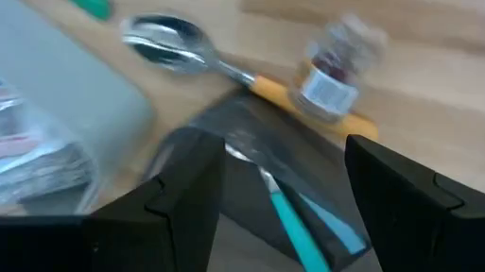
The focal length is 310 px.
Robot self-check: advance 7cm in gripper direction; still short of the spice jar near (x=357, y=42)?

yes

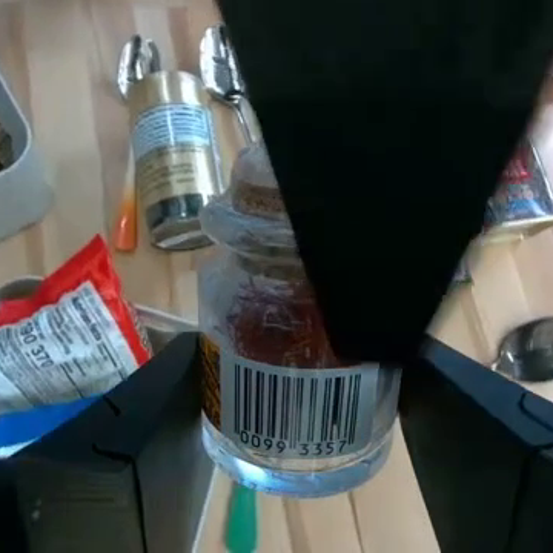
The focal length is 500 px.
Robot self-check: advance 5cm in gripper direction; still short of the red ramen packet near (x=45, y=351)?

yes

